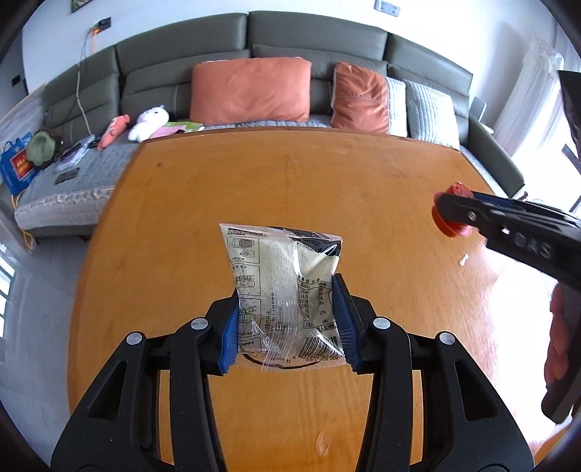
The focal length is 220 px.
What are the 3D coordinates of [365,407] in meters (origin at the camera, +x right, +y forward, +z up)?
(0.062, 0.139, -0.148)

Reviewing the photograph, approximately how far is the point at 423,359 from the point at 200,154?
0.356 metres

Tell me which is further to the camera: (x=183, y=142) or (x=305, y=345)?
(x=183, y=142)

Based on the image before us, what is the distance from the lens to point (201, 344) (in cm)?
6.3

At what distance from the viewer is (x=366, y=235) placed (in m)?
0.246

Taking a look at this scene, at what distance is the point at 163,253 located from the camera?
209mm

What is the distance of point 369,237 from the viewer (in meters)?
0.245

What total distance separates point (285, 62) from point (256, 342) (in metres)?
1.054

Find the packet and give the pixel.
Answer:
[283,287]

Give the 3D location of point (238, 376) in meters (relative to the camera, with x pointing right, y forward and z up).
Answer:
(-0.043, 0.150, -0.117)

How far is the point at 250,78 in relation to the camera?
0.789 meters

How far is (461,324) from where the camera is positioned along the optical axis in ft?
0.604

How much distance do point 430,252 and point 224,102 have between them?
94.2 centimetres

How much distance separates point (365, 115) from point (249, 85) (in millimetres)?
522

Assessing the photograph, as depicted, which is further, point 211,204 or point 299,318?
point 211,204

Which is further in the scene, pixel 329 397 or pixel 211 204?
pixel 211 204

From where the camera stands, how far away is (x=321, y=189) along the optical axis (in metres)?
0.286

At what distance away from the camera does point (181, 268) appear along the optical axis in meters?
0.202
